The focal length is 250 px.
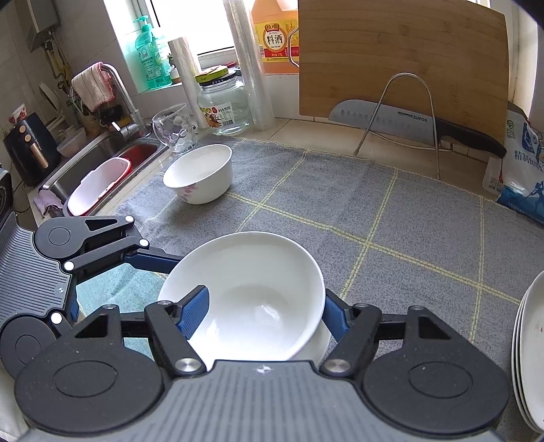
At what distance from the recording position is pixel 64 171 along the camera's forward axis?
2.598 ft

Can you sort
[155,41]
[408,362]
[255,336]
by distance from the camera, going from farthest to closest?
1. [155,41]
2. [255,336]
3. [408,362]

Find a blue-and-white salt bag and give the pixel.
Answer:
(524, 169)

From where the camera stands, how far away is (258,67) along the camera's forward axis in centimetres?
41.4

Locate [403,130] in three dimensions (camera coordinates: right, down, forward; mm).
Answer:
(215, -158, 324)

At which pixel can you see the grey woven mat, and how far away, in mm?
[390,217], 291 mm

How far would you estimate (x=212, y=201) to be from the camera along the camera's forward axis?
376 millimetres

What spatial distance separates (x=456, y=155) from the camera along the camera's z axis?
346 millimetres

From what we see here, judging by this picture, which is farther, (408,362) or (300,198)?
(300,198)

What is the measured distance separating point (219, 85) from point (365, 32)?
0.305 m

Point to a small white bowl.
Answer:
(199, 173)

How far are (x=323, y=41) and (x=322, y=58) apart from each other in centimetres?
3.1

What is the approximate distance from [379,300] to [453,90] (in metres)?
0.324

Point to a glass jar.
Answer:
(223, 101)

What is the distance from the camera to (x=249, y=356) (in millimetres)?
136

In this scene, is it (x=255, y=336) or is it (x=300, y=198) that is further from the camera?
(x=300, y=198)

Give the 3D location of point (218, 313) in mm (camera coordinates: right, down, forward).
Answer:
(-29, 53, 160)

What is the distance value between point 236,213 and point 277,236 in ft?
0.658

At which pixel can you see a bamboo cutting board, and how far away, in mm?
(401, 57), 268 mm

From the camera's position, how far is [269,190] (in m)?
0.372

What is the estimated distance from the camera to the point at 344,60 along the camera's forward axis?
1.043 feet

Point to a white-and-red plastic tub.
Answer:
(99, 187)

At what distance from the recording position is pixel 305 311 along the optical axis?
5.32 inches
